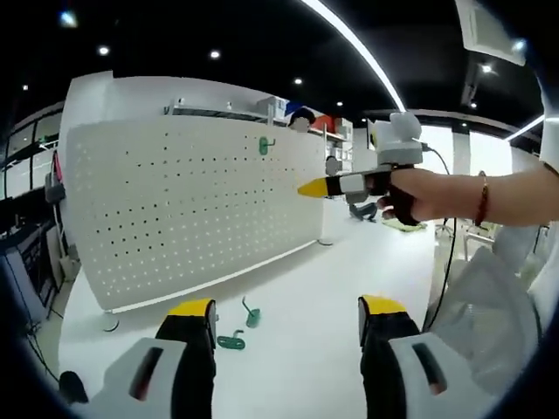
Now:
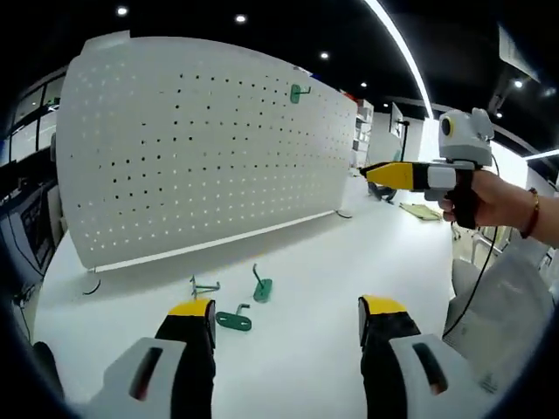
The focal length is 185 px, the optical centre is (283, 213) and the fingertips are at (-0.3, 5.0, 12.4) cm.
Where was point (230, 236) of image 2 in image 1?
[222, 277]
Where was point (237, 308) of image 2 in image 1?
[233, 333]
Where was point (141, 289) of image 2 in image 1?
[152, 326]
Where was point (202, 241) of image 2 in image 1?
[199, 282]
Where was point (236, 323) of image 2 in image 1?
[232, 344]
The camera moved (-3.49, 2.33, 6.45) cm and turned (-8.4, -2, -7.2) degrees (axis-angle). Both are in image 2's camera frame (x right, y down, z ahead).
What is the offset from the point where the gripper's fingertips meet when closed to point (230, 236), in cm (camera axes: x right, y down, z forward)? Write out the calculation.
In image 1: (222, 277)
Lens distortion: small
Corrected for the turn = (222, 277) rotated by (8.4, 2, 7.2) degrees = (226, 240)
Disparity in x = 226 − 230 = -4 px, too small to triangulate
Depth by eye ≈ 36.9 cm
Right of the camera ≈ -11.0 cm
Down from the camera ≈ 4.8 cm
Offset = (right, down, depth) − fingertips = (-11.0, 4.8, 36.9) − (-0.3, 5.0, 12.4) = (-10.7, -0.2, 24.5) cm
Between the fingers? no
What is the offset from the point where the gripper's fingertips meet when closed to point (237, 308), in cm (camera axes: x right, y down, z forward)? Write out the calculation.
In image 1: (233, 333)
Lens distortion: too large to triangulate
Depth by eye ≈ 22.0 cm
Right of the camera ≈ -6.2 cm
Down from the camera ≈ 12.7 cm
Offset = (right, down, depth) − fingertips = (-6.2, 12.7, 22.0) − (-0.3, 5.0, 12.4) = (-5.9, 7.7, 9.6) cm
Between the fingers? no
